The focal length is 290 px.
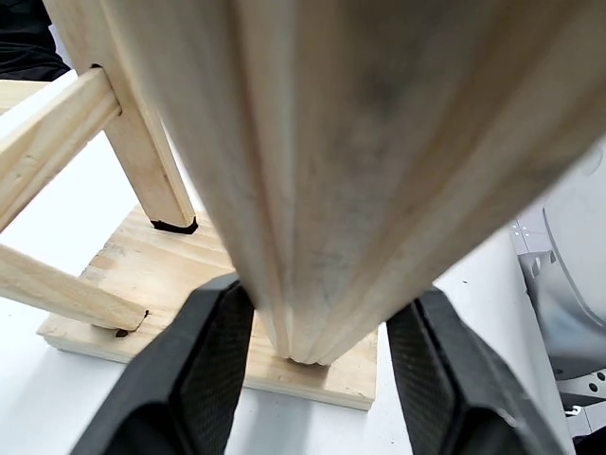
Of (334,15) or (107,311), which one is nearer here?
(334,15)

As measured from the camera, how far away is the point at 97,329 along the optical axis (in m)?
0.174

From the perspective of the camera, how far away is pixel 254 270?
0.223 feet

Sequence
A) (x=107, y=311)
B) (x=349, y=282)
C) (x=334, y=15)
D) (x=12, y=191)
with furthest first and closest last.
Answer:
(x=107, y=311)
(x=12, y=191)
(x=349, y=282)
(x=334, y=15)

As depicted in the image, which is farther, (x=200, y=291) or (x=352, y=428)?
(x=352, y=428)

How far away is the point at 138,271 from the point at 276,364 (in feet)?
0.382

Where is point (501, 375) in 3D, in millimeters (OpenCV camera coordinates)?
(36, 24, 55)

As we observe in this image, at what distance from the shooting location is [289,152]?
44 millimetres

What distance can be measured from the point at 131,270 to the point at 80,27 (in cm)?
13.9

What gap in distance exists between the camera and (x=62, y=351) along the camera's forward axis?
0.645 ft

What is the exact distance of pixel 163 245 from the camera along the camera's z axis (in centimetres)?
21.6

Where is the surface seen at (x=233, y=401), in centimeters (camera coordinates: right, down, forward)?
(-2.1, 3.9, 7.4)

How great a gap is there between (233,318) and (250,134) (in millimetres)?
47

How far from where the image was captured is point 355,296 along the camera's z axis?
6.8 cm

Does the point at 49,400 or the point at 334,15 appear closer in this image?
the point at 334,15

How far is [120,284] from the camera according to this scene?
194 millimetres

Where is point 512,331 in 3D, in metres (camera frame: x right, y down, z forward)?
(0.163, 0.066, 0.235)

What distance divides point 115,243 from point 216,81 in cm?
22.5

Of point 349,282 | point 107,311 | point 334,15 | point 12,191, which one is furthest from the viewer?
point 107,311

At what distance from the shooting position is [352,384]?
0.581 ft

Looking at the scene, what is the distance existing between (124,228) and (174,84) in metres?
0.225

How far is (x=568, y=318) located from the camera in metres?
0.234
